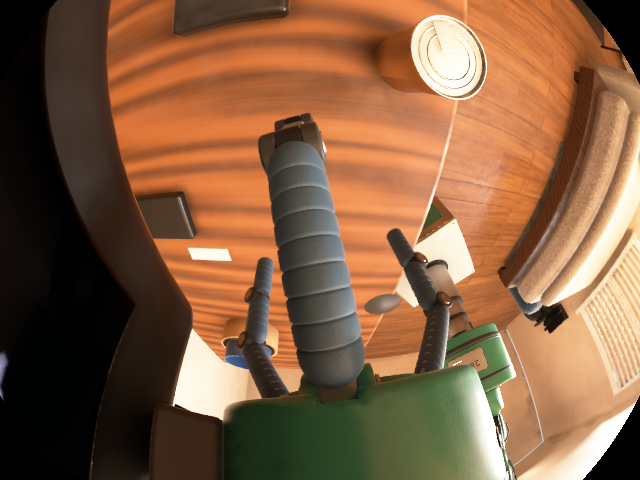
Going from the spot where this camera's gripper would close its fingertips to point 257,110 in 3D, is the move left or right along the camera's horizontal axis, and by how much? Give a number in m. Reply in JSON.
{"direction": "left", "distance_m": 0.067}

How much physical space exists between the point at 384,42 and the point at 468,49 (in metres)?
0.086

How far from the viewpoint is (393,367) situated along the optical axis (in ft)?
8.915

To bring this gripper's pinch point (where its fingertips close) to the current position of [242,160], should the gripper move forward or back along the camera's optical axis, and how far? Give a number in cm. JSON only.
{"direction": "forward", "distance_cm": 5.2}

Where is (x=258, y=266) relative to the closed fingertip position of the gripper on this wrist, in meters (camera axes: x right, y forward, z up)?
(-0.057, 0.014, -0.043)

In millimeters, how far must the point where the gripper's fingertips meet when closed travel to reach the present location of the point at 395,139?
134

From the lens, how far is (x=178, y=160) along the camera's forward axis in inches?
8.53

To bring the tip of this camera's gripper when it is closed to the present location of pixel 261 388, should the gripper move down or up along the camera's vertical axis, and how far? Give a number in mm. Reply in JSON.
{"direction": "down", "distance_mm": 103}

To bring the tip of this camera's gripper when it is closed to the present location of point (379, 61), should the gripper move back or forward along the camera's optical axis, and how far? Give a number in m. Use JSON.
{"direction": "back", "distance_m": 0.025}

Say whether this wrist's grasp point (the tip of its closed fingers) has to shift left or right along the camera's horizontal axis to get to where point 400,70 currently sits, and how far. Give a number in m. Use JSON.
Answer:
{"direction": "right", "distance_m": 0.062}

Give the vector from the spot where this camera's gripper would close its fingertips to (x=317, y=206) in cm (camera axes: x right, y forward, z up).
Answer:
(-0.2, -12.8, -1.2)

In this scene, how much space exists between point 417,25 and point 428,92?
5.6 centimetres

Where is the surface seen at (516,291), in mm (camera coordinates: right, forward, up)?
(2001, 1488, -524)

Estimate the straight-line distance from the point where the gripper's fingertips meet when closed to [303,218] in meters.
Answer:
0.131

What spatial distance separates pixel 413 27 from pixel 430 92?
0.173 feet

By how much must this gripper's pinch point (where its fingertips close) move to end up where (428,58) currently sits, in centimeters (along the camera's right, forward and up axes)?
(7.3, -8.0, 10.4)

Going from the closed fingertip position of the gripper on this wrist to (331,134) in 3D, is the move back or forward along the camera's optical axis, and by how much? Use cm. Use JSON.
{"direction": "forward", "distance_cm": 3.8}

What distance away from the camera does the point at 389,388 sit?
36mm

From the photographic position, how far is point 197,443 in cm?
3.2

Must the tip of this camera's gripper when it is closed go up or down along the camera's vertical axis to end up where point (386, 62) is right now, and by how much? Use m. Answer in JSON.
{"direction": "up", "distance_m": 0.137}
